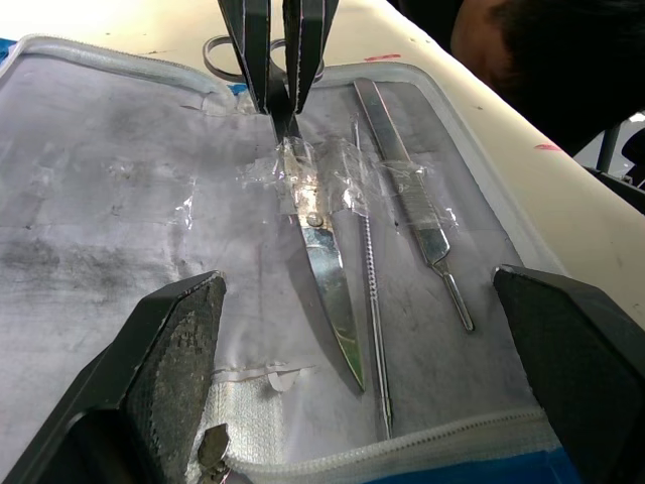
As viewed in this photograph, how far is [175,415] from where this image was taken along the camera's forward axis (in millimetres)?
67

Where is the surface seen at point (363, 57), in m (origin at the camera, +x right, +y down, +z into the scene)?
(0.020, -0.092, 0.200)

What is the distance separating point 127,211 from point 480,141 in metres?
0.121

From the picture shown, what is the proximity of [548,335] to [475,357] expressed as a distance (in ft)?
0.057

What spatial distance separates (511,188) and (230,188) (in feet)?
0.305

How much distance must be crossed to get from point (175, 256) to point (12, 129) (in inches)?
3.43

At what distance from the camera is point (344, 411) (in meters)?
0.079

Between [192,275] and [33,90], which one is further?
[33,90]

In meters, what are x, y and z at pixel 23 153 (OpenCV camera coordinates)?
(-0.097, -0.028, 0.126)

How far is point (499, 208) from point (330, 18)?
0.078m

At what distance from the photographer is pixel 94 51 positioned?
166 mm

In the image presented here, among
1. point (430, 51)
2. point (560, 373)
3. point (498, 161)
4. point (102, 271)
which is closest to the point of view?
point (560, 373)

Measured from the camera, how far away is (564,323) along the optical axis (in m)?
0.071

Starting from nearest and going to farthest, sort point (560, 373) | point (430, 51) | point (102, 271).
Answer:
point (560, 373) < point (102, 271) < point (430, 51)

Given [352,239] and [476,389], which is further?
[352,239]

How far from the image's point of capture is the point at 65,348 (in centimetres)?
8.3

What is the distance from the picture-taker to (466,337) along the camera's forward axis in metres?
0.091

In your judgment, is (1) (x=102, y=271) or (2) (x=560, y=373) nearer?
(2) (x=560, y=373)

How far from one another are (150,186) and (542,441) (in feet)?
0.386

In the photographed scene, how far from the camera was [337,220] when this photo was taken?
4.49 inches

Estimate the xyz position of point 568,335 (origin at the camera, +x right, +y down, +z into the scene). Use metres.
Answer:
(0.043, 0.017, 0.069)

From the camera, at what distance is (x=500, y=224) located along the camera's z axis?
11.6 cm

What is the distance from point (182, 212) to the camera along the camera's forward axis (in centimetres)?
11.3
